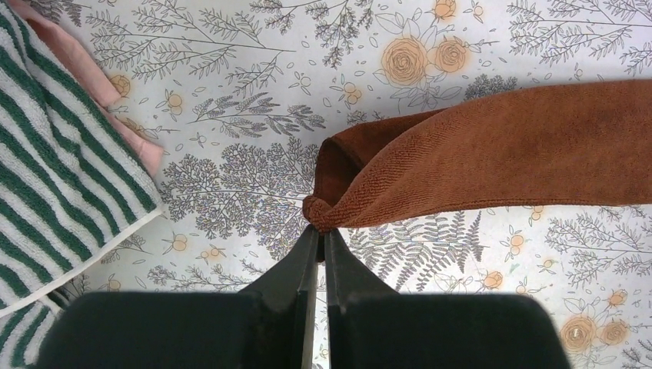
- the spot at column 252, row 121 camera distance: 272 mm
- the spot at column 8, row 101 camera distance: 198 mm
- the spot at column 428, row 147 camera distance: 226 mm
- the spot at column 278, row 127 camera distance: 275 mm
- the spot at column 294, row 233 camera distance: 290 mm
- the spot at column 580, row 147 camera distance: 280 mm
